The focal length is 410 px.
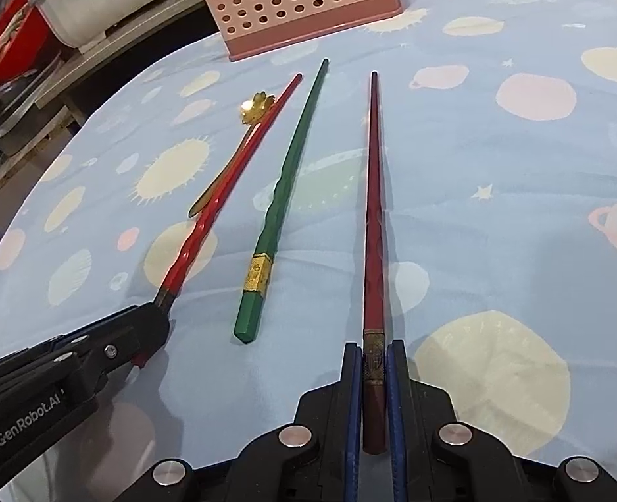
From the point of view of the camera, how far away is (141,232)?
0.24 metres

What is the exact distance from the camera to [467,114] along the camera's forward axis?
0.653ft

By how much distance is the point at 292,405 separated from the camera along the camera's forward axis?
135mm

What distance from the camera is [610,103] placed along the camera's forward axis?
167 mm

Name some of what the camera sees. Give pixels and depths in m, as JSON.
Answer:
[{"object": "gold flower-handled spoon", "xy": [248, 121], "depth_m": 0.276}, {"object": "green chopstick", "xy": [283, 189], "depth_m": 0.208}, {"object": "dark red chopstick", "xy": [373, 207], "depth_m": 0.171}, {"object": "bright red chopstick", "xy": [216, 207], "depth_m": 0.222}]

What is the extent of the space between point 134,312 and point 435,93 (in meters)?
0.20

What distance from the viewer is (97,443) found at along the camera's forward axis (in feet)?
0.51

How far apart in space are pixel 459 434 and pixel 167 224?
0.21 m

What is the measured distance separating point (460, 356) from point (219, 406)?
0.295 ft

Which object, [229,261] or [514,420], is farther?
[229,261]

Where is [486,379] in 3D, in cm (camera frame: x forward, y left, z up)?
(11.3, -5.4, -4.0)

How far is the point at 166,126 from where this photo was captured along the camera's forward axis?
336 mm

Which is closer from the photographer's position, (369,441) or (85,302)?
(369,441)

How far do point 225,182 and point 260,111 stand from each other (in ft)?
0.22

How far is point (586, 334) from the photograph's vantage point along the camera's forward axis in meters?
0.11

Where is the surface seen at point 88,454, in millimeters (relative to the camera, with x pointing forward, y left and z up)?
(153, 106, -91)

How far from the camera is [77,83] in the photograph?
608mm

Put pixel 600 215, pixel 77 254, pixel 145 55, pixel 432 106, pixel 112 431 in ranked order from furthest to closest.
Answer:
1. pixel 145 55
2. pixel 77 254
3. pixel 432 106
4. pixel 112 431
5. pixel 600 215
